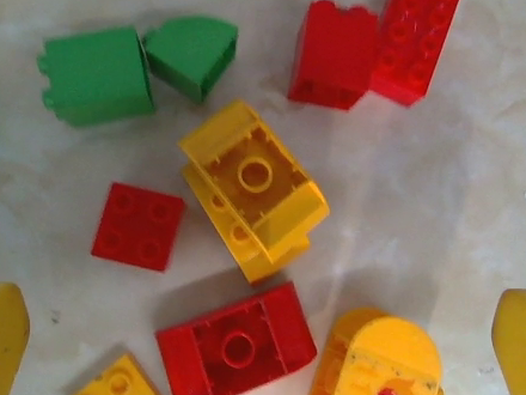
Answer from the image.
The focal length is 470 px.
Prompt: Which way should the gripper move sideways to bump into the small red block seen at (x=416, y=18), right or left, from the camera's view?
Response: Right

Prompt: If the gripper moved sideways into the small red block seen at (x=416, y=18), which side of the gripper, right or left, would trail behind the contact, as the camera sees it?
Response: Left

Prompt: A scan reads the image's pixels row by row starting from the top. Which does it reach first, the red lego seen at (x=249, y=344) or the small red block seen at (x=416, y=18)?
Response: The small red block

